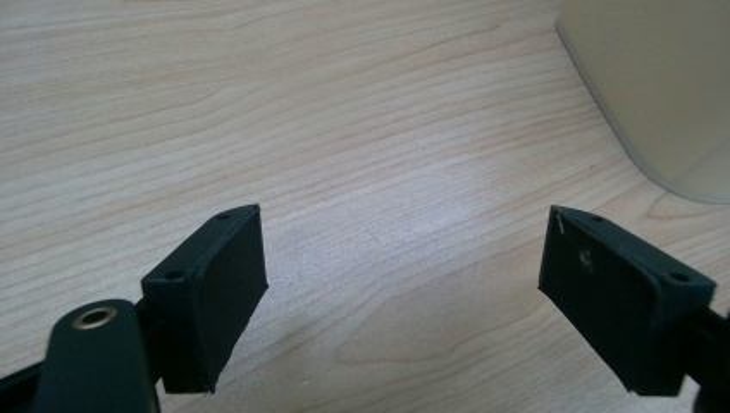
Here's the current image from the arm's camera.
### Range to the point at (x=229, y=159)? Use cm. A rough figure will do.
Roughly 15 cm from the viewpoint.

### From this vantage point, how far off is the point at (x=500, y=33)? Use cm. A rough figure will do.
Estimated at 20 cm.

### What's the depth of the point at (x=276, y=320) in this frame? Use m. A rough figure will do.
The depth is 0.12 m.

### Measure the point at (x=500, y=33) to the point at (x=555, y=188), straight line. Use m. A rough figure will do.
~0.10 m

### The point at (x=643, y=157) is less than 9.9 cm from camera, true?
no

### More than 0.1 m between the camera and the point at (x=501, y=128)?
yes

